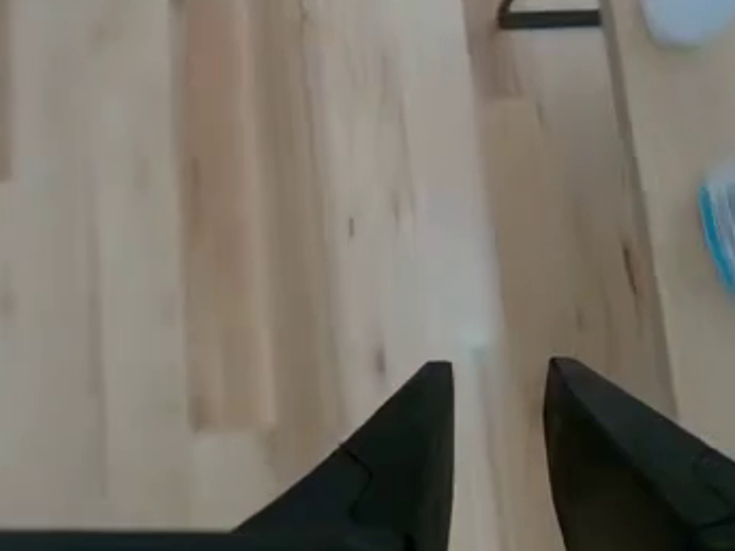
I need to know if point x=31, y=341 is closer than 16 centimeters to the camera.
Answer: Nope
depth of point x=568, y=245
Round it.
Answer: 40 centimeters
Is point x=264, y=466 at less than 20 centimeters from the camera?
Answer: Nope
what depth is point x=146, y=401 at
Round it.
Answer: 37 centimeters
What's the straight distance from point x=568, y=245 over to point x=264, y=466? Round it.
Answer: 21 centimeters
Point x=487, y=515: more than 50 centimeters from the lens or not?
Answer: Nope
